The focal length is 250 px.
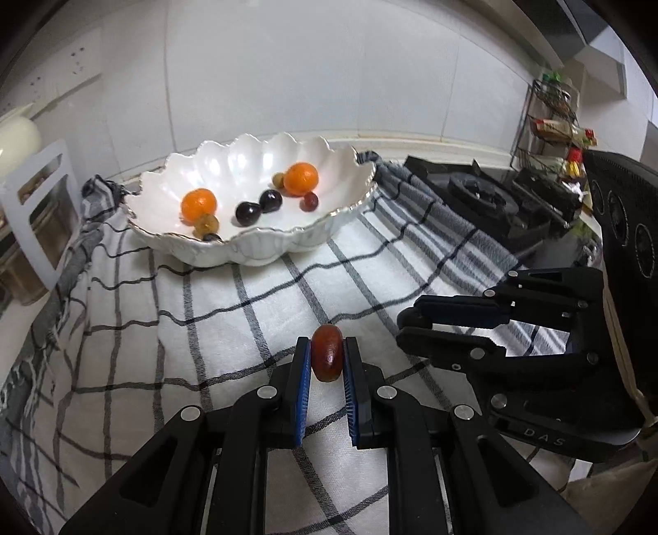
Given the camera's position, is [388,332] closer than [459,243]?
Yes

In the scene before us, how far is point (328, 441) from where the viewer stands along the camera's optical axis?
13.6 centimetres

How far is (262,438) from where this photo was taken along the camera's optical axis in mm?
63

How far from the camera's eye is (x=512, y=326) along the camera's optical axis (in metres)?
0.184

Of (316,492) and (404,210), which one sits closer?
(316,492)

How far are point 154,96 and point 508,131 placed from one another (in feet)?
3.234

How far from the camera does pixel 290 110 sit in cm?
35.9

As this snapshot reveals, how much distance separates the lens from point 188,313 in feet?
0.635

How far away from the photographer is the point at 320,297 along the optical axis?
0.713 feet

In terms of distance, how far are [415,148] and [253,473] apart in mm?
614

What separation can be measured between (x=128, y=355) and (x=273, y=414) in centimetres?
17.1

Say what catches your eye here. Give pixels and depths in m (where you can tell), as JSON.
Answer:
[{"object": "small reddish-brown fruit", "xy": [326, 357], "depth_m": 0.113}, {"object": "checked cloth", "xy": [206, 321], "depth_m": 0.190}, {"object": "wire spice rack", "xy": [551, 124]}, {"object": "white scalloped bowl", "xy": [230, 165], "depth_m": 0.337}, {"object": "black gas stove", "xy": [490, 198], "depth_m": 0.305}]

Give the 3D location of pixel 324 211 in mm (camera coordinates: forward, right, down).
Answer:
(293, -1, -80)

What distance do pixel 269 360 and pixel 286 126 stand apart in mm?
383

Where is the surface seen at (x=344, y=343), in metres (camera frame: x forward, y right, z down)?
(0.117, 0.009, 0.030)

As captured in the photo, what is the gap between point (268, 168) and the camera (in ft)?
1.168

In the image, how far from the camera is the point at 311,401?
0.155 m
